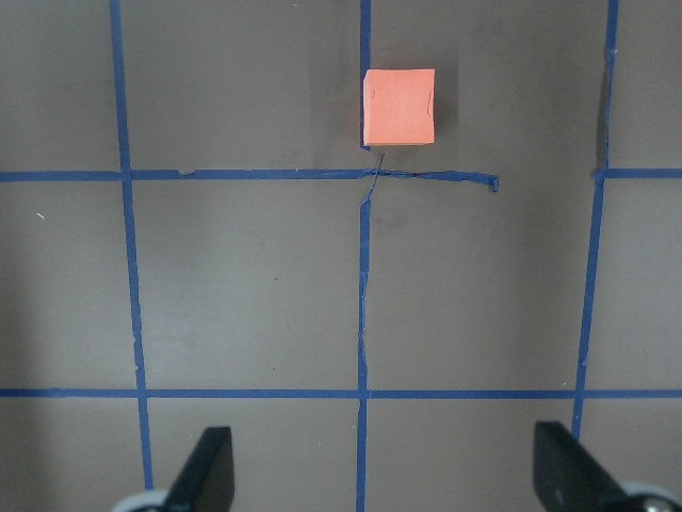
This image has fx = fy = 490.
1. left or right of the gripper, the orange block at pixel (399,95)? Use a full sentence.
Relative to the end effector, the orange block at pixel (399,95) falls on the right.
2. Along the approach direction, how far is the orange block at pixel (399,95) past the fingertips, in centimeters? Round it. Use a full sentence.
Ignoring sideways offset, the orange block at pixel (399,95) is ahead of the fingertips along the gripper's axis by 29 cm.
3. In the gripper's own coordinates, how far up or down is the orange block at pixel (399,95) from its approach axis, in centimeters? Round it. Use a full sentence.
For the arm to point straight at the orange block at pixel (399,95), its up/down shift in the gripper's frame is 17 cm up.
